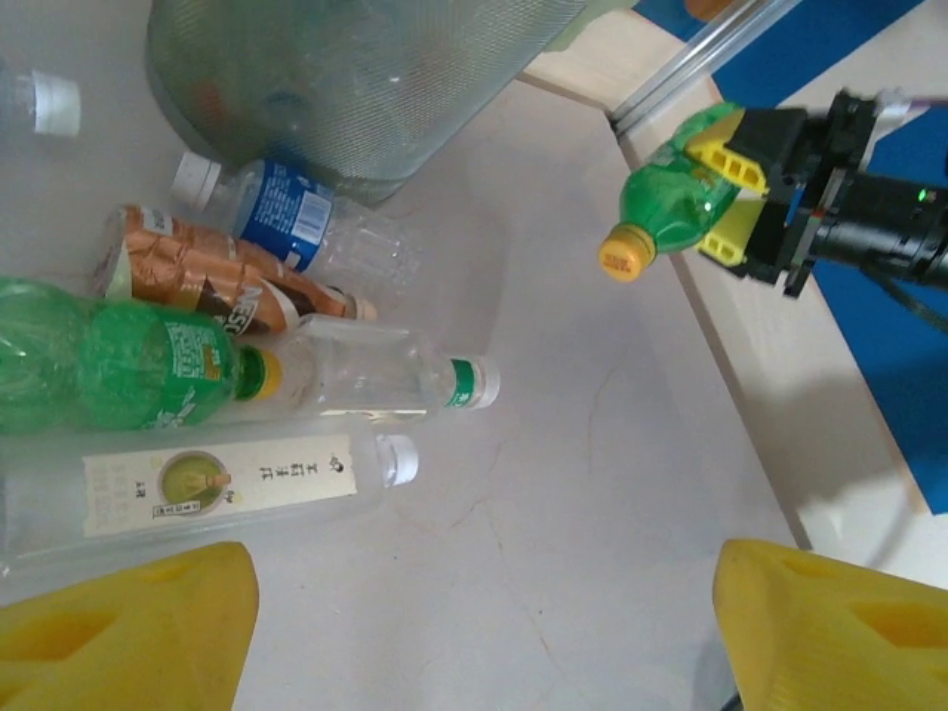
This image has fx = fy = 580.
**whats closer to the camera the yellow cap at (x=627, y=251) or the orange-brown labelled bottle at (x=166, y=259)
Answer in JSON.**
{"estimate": "orange-brown labelled bottle"}

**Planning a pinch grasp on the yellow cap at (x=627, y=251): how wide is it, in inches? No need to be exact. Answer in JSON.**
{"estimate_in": 1}

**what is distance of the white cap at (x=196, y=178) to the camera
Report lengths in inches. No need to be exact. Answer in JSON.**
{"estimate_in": 13}

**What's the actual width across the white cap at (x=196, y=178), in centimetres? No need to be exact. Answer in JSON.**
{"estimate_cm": 2}

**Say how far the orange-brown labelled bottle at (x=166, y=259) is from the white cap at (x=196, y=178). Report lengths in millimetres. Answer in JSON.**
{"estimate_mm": 75}

